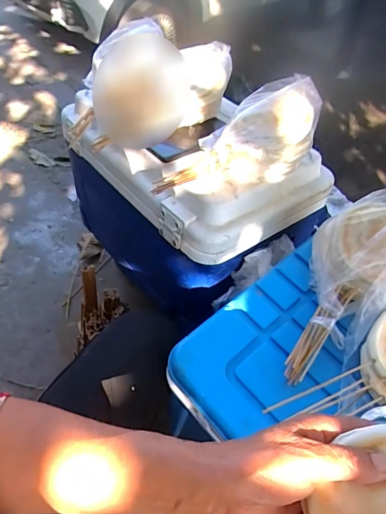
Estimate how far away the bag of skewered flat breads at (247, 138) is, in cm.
59.5
